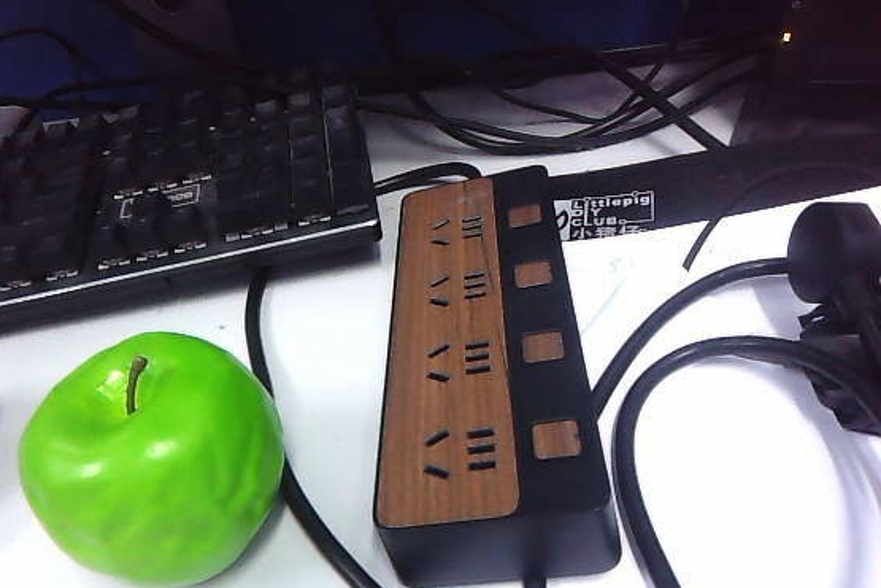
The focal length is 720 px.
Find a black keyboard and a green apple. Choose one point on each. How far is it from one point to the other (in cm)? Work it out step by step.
Black keyboard: at (89, 213), depth ~ 37.3 cm
Green apple: at (153, 452), depth ~ 20.6 cm
Offset across the image ~ 13.2 cm
Depth offset = 37.3 - 20.6 = 16.7 cm
Distance = sqrt(offset across the image**2 + depth offset**2) = sqrt(13.2**2 + 16.7**2) = 21.3 cm
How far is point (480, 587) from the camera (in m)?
0.23
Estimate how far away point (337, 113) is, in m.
0.38
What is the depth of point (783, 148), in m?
0.35
